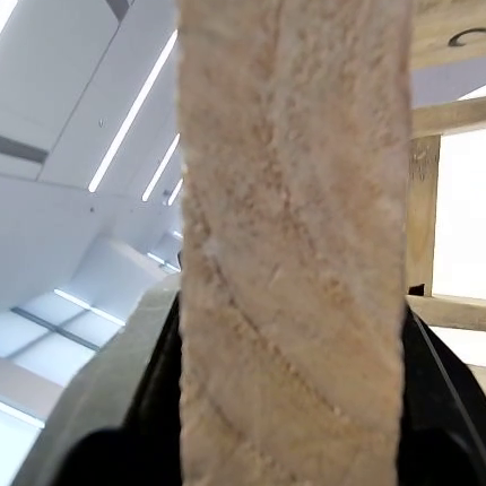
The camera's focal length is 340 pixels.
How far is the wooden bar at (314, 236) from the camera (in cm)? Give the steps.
True size ≈ 3.7 cm
Edges: (184, 236), (402, 236)
Size in the image = 402 - 184 = 218 px
Distance from the camera = focal length × true size / size in the image = 340 × 3.7 / 218 = 5.8 cm
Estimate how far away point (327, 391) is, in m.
0.057
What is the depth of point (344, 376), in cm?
5.7
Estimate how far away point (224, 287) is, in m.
0.058
